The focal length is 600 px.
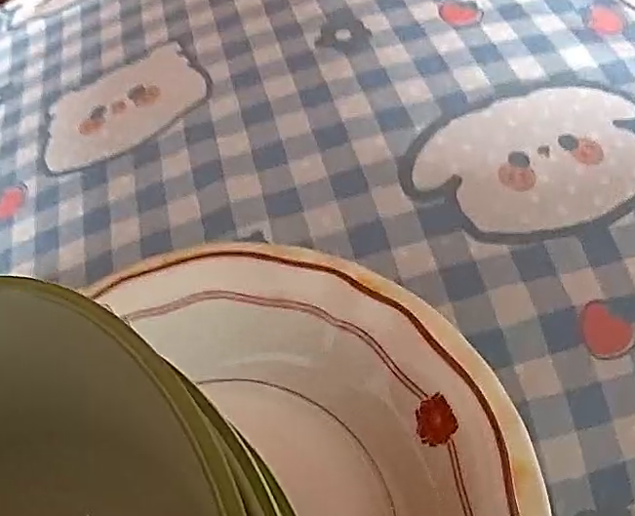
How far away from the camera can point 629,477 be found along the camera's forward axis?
17.1 centimetres

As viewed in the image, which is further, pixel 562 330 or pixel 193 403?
pixel 562 330

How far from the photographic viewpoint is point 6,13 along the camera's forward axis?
0.413 m

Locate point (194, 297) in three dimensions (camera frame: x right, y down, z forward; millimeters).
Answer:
(-36, 11, 176)

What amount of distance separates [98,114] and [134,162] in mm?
52

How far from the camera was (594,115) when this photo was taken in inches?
9.69

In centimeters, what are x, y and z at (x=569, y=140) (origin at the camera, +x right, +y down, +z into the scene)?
(10.8, -5.5, 24.1)

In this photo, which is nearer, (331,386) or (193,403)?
(193,403)

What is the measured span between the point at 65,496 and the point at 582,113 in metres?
0.250

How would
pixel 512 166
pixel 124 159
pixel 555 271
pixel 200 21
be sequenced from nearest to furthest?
pixel 555 271, pixel 512 166, pixel 124 159, pixel 200 21

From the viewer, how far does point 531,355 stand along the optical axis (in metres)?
0.198

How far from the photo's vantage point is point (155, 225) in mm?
261

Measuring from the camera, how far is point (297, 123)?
274 mm

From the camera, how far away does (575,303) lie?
204 mm

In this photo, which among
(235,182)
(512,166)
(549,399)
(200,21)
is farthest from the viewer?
(200,21)

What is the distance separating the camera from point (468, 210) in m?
0.233

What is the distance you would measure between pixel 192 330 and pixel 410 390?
68 mm

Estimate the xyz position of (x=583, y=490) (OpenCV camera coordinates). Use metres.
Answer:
(0.089, 0.069, 0.172)

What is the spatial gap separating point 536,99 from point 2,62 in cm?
34.5

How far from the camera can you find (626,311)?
199mm

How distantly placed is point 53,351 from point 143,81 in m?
0.257

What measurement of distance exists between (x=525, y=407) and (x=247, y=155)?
0.159 m

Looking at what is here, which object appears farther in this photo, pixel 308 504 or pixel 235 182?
pixel 235 182
